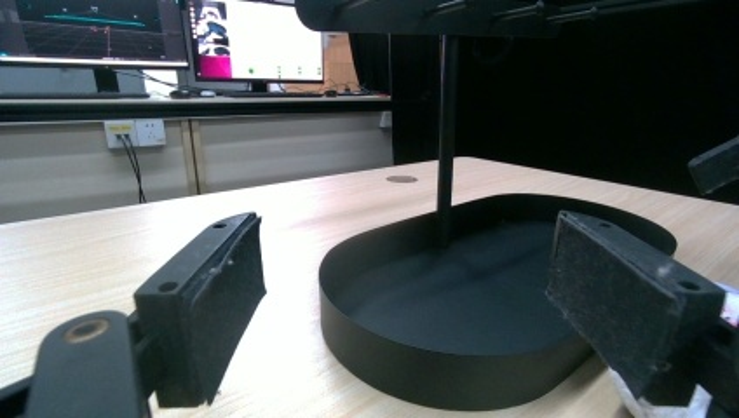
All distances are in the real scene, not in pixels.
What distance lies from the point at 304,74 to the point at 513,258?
1.698 meters

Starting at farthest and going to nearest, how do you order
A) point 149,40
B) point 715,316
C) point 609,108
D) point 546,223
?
1. point 149,40
2. point 609,108
3. point 546,223
4. point 715,316

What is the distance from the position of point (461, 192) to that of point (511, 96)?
81.1 centimetres

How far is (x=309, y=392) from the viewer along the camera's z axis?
177 millimetres

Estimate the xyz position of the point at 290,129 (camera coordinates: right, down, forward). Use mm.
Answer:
(-316, -317, 1503)

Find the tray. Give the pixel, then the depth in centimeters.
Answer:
[454, 366], 15.9 centimeters

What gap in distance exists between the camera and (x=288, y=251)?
0.331m

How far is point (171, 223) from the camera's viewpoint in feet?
1.309

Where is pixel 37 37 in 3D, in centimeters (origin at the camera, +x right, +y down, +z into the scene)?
(-113.6, -58.9, 128.6)

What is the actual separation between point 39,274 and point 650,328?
1.222 feet

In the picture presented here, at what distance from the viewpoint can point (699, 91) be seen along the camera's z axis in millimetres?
806

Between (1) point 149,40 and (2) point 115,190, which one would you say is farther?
(1) point 149,40

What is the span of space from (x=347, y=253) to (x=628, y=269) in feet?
0.674

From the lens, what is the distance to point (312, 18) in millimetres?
237

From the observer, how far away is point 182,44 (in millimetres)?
1532

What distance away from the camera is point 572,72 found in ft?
3.349

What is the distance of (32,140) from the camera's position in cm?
110.2

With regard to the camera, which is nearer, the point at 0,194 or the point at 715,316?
the point at 715,316
